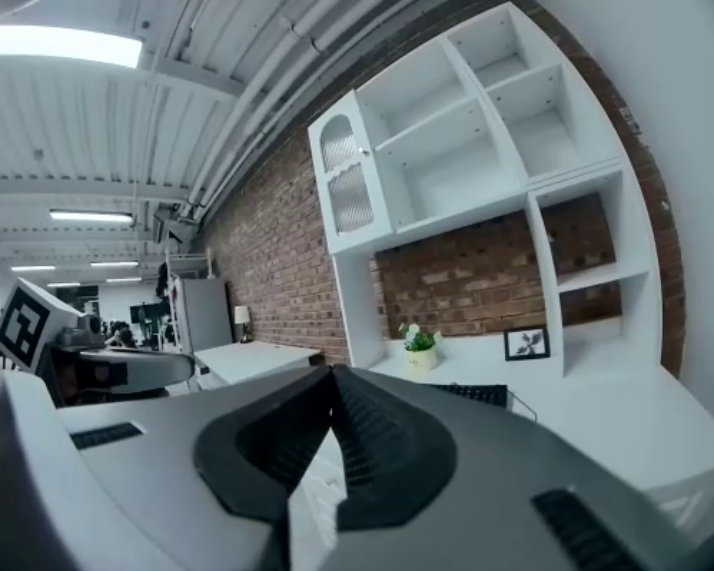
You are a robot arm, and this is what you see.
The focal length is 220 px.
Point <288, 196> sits 1493 millimetres from the camera.
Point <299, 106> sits 1293 millimetres from the camera.
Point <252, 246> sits 1902 millimetres from the camera.
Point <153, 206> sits 2260 millimetres from the camera.
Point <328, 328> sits 1354 millimetres from the camera.
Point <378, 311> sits 1113 millimetres from the camera.
